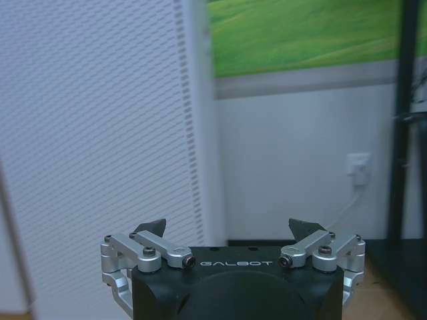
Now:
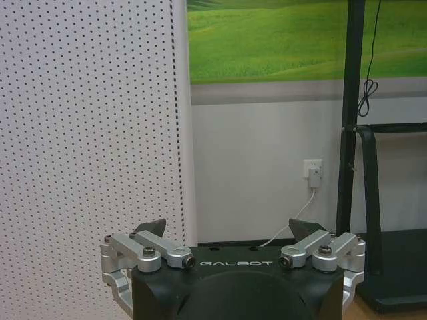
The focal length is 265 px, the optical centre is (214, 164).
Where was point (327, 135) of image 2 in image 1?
[376, 126]
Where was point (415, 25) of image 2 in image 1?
out of view
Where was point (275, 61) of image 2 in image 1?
[313, 45]
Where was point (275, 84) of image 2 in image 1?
[312, 71]
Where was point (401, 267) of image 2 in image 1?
out of view
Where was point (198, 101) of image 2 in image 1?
[228, 94]
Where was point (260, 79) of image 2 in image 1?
[295, 67]
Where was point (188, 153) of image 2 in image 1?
[201, 152]
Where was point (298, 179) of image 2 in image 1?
[341, 175]
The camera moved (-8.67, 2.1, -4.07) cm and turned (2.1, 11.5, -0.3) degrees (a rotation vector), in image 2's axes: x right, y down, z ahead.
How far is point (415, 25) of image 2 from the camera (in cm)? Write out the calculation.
In image 1: out of view, so can't triangulate
Depth ≈ 108.1 cm
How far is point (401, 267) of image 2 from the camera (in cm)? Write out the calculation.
In image 1: out of view, so can't triangulate
Depth ≈ 94.9 cm
